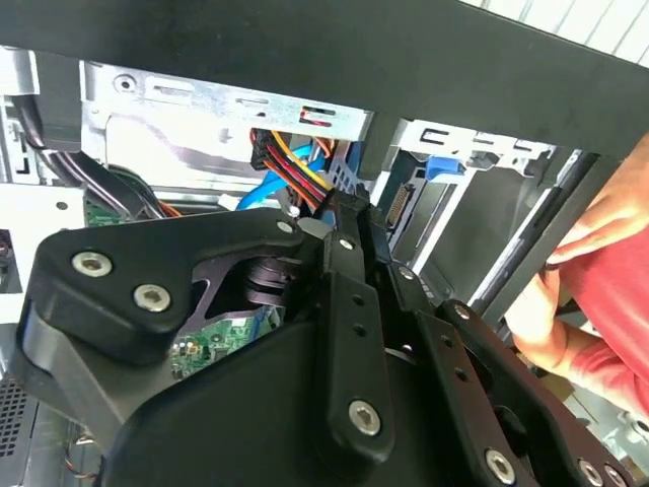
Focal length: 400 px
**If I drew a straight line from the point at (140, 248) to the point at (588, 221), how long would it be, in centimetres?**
47.2 cm

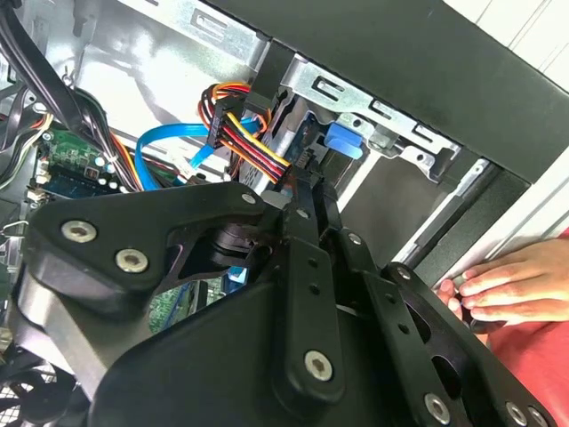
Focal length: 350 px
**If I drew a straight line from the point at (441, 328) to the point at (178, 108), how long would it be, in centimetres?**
26.9 cm

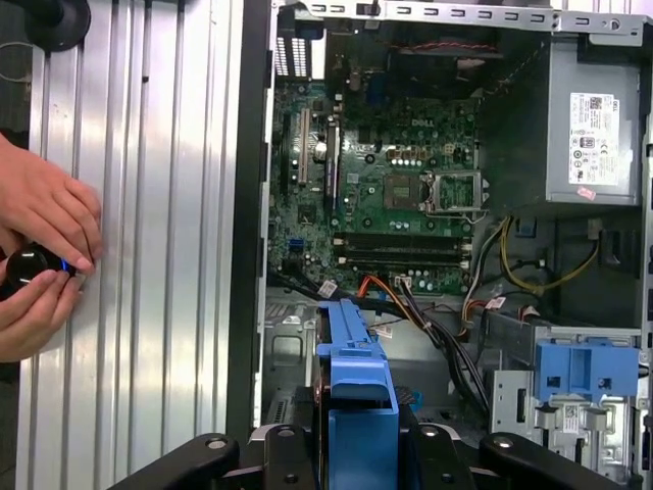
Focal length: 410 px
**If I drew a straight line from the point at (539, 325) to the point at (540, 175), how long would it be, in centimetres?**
13.0 cm

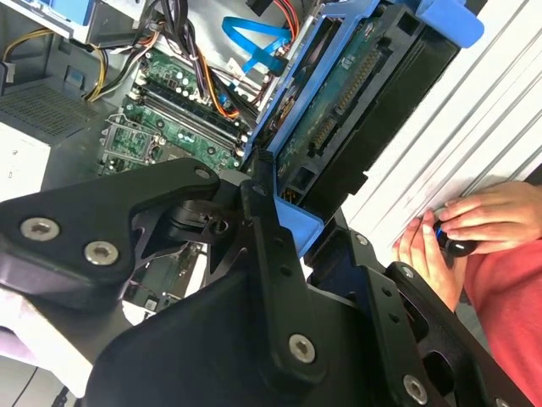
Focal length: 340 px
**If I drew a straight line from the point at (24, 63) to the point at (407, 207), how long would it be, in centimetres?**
54.0 cm

